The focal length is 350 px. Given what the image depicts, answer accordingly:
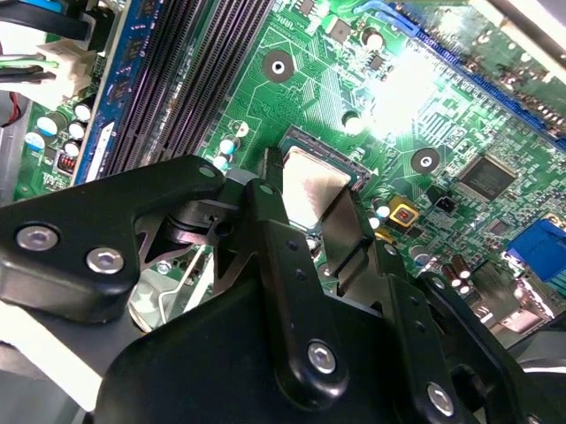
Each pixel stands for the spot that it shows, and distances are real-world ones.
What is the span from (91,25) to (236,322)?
0.102m

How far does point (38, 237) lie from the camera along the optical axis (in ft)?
0.206

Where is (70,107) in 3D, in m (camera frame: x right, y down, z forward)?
(-0.087, -0.042, 0.142)

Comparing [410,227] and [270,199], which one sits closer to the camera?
[270,199]

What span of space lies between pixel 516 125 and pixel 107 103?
159mm

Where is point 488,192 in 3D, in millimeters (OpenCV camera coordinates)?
(96, -8, 161)

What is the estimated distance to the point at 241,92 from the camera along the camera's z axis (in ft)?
0.460

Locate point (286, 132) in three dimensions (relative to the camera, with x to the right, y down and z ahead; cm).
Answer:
(0.2, -3.3, 14.8)

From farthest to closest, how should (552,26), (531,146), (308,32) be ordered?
(531,146) → (308,32) → (552,26)

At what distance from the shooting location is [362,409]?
66 millimetres

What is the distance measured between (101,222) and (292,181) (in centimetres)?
9.1

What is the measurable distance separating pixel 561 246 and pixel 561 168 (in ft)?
0.114

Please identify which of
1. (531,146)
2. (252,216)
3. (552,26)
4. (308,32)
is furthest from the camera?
(531,146)

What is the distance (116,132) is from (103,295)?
0.327 feet

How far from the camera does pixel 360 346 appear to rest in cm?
8.0

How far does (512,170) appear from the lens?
15.5cm

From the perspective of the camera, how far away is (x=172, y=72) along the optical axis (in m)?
0.134

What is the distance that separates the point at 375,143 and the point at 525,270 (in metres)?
0.111

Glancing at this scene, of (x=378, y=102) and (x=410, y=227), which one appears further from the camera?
(x=410, y=227)

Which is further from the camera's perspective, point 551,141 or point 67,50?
point 551,141

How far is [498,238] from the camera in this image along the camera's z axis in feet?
0.574

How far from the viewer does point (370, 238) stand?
0.128 metres

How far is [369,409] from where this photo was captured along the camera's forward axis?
0.067m
